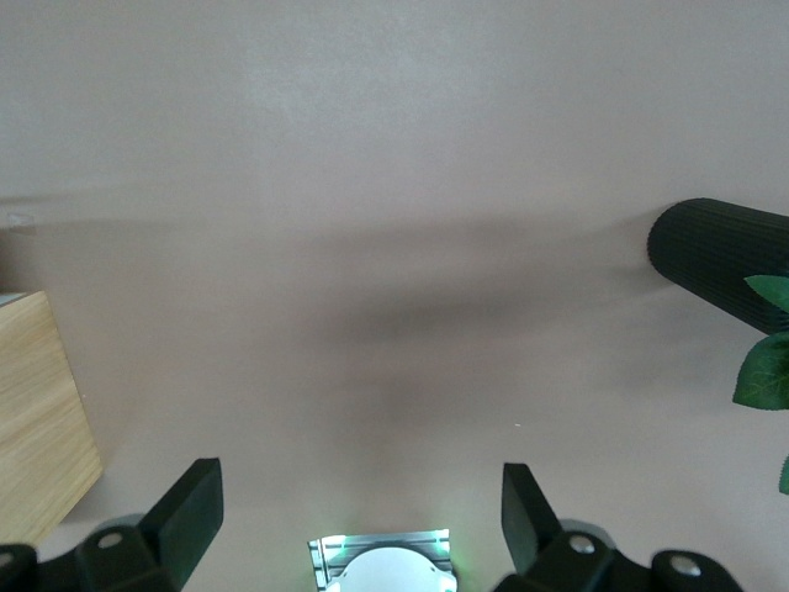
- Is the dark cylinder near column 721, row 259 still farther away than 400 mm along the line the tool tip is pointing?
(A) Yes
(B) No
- (B) No
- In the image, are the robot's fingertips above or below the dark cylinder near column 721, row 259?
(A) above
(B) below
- (B) below
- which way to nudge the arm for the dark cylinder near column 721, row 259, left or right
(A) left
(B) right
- (B) right
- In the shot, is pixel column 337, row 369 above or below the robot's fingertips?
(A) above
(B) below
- (A) above
